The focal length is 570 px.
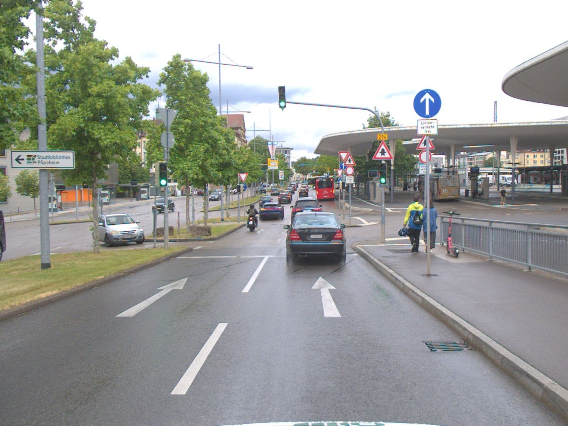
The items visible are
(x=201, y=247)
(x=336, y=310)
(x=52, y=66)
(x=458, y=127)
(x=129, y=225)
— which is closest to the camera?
(x=336, y=310)

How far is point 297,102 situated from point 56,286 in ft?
45.7

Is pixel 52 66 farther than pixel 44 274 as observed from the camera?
Yes

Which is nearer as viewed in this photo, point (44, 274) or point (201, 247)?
point (44, 274)

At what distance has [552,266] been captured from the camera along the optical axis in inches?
444

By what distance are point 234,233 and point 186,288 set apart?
21.2 metres

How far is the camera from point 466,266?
1298cm

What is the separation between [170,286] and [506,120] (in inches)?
1984

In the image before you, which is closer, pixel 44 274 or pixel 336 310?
pixel 336 310

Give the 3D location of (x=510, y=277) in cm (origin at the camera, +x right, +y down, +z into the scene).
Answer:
(442, 120, 1102)

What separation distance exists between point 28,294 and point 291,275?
5605mm

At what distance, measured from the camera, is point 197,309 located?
8.92m

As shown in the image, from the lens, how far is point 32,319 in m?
8.36

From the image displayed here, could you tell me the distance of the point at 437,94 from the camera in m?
11.7

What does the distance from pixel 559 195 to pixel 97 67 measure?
210 feet

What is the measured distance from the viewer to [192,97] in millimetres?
29147

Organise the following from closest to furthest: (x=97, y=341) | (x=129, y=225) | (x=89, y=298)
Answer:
(x=97, y=341)
(x=89, y=298)
(x=129, y=225)

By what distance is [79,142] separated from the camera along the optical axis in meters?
18.2

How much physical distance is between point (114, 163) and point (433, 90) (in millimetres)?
10432

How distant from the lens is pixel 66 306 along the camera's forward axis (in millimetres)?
9389

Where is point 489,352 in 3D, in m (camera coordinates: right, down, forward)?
(2.18, 1.42, 6.01)

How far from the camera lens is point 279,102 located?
73.7 ft

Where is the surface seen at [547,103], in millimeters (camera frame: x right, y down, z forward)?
(16514, -6542, 35198)
